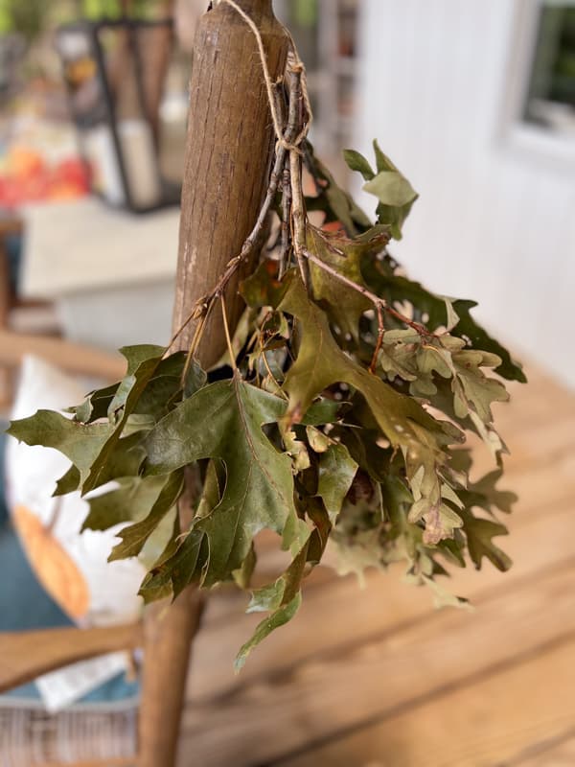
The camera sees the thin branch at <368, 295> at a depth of 0.66 m.
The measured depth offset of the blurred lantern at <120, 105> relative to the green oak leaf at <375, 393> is 0.82 m.
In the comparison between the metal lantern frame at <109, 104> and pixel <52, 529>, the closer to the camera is pixel <52, 529>.
